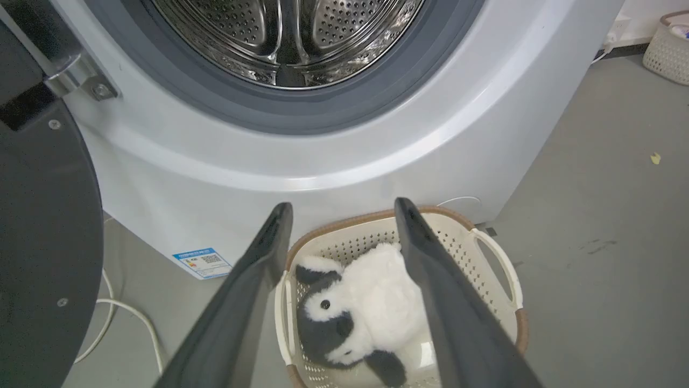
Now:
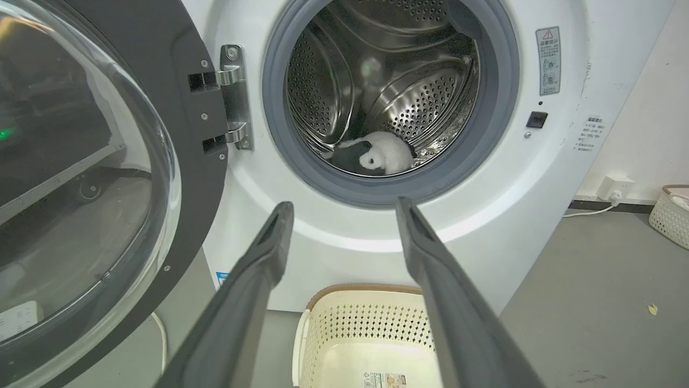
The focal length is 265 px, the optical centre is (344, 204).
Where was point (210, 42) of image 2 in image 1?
out of view
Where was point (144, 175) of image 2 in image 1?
out of view
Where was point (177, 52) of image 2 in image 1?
out of view
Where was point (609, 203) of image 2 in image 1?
[602, 51]
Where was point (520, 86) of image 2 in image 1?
out of view
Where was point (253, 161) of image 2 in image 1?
[131, 112]
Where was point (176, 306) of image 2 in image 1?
[152, 294]
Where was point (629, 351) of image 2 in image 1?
[633, 212]
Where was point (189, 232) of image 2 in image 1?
[75, 246]
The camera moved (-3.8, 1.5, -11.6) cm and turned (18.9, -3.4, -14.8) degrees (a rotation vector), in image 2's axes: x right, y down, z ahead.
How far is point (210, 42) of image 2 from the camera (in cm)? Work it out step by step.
Match in image 1: out of view, so can't triangulate
Depth by eye ~ 33.2 cm
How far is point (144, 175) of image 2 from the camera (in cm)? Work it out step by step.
Match in image 1: out of view, so can't triangulate
Depth by eye ~ 26.7 cm
